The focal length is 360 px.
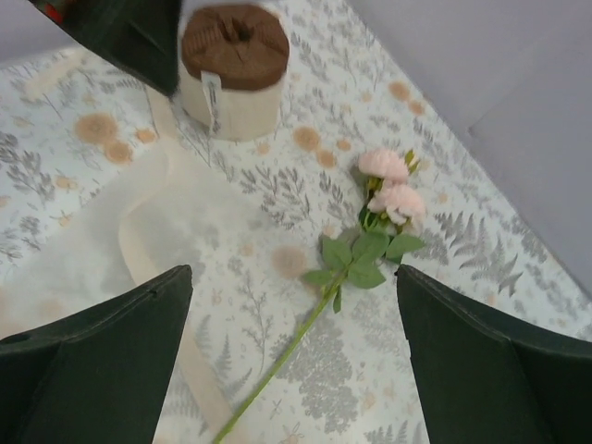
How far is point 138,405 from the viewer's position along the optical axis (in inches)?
3.90

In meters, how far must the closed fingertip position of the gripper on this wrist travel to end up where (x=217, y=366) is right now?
0.269

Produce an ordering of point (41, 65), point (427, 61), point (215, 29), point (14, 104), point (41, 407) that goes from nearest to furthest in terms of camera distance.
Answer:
point (41, 407) < point (215, 29) < point (14, 104) < point (41, 65) < point (427, 61)

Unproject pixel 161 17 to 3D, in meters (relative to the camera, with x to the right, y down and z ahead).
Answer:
(-0.078, -0.121, 0.208)

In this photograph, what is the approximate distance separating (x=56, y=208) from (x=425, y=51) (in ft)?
1.901

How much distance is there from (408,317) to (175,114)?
0.427 metres

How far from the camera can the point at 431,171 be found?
21.60 inches

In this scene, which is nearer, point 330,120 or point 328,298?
point 328,298

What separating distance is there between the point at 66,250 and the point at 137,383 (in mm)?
339

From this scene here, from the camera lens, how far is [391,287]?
460mm

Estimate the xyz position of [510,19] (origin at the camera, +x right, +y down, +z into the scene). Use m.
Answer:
(0.285, -0.275, 0.478)

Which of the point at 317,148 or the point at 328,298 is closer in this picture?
the point at 328,298

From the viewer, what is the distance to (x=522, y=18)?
0.467 m

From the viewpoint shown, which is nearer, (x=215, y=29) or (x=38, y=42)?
(x=215, y=29)

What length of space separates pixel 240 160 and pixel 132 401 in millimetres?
395

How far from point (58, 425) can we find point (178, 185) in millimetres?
386

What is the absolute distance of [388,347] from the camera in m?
0.430

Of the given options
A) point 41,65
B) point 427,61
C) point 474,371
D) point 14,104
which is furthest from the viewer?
point 427,61

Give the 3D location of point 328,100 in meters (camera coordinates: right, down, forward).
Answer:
(0.049, -0.189, 0.545)

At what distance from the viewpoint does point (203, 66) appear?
368mm

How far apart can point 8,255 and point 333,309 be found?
1.111 feet

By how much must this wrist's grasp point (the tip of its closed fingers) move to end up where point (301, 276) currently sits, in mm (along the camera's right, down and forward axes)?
(7, 40, 284)

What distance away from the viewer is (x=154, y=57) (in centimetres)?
22.2

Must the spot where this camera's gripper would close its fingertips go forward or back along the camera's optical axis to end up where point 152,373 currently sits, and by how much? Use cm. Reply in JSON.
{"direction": "back", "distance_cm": 4.1}

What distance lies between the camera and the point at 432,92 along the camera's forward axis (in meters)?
0.609

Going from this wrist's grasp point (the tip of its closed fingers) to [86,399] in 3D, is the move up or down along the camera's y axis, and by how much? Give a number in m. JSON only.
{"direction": "down", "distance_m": 0.017}

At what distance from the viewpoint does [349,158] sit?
51.5 centimetres
